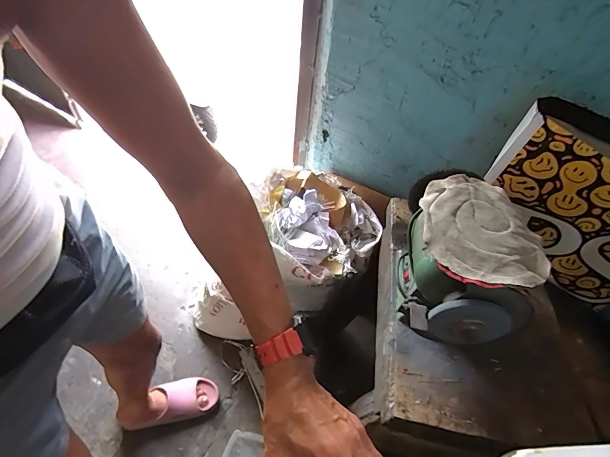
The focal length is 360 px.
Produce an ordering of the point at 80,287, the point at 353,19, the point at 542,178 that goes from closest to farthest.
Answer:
the point at 80,287, the point at 542,178, the point at 353,19

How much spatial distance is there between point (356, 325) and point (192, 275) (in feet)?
2.314

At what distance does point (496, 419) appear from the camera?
574 mm

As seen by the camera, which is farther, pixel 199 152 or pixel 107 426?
pixel 107 426

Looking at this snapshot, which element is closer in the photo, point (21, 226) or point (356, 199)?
point (21, 226)

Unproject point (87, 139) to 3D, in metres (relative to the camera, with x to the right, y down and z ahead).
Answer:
(-1.307, -0.536, 2.170)

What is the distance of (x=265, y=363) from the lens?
0.345m

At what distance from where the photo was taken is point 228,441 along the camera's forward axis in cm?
112.1

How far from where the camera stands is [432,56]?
2.506ft

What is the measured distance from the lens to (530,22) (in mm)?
634

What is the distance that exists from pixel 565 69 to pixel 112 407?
4.861 ft

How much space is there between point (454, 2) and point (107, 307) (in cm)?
83.6

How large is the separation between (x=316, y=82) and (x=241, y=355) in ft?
3.111

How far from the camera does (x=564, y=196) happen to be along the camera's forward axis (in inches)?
24.93

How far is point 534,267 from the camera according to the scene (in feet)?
1.661

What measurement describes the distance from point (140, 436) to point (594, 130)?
55.32 inches

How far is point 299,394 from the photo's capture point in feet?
1.096

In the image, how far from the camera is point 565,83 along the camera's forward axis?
0.660 meters

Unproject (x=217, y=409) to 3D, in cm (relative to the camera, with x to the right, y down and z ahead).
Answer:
(-28.3, 58.8, 117.4)

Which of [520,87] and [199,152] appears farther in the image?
[520,87]

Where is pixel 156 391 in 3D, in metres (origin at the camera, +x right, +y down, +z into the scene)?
(-0.462, 0.507, 1.126)

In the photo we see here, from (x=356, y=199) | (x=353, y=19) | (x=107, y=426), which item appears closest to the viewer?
(x=353, y=19)

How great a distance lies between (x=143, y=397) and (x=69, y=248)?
759 millimetres
